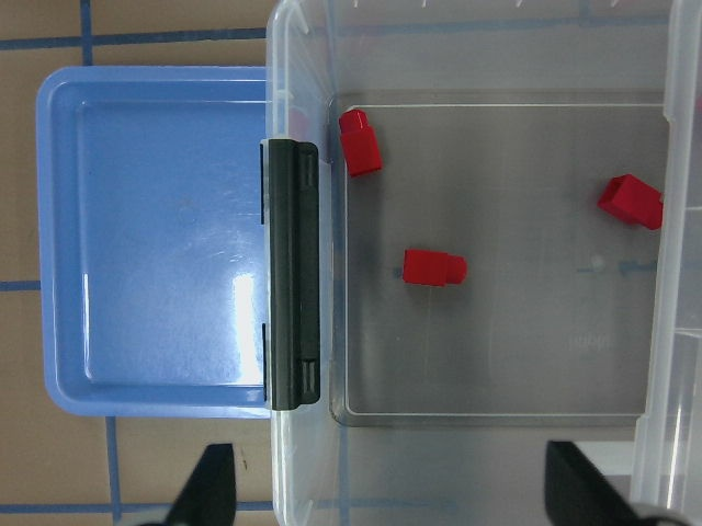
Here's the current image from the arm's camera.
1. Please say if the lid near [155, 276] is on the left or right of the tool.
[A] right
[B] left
B
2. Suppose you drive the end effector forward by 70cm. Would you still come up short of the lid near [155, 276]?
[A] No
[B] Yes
A
